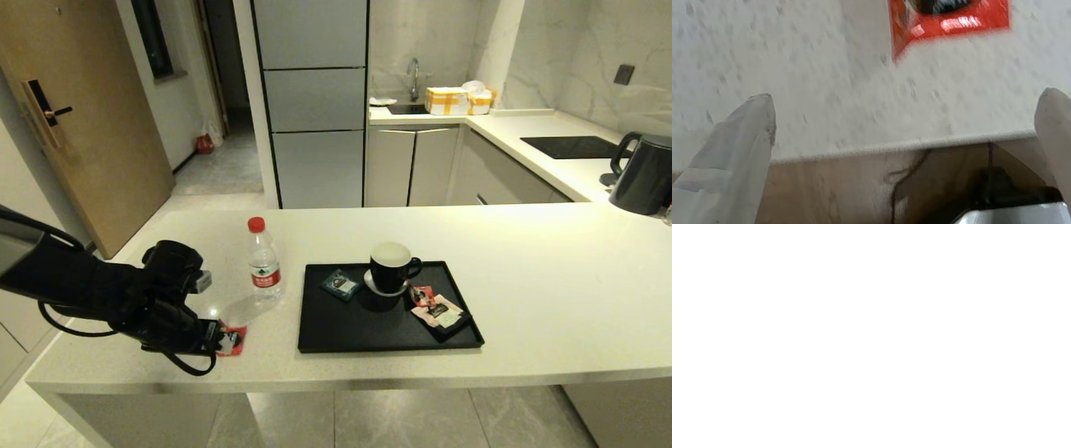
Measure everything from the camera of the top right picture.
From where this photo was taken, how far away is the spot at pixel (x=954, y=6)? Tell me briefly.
16.4 cm or so.
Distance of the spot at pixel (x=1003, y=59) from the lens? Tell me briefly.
Somewhere near 17.7 cm.
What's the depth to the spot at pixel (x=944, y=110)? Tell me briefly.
Somewhere near 18.2 cm.
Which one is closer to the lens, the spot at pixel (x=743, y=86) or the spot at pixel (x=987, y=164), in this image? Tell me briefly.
The spot at pixel (x=743, y=86), by the look of it.
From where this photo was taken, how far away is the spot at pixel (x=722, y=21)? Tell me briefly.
17.0 cm.
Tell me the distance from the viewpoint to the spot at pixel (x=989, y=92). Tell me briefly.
Depth: 18.1 cm.
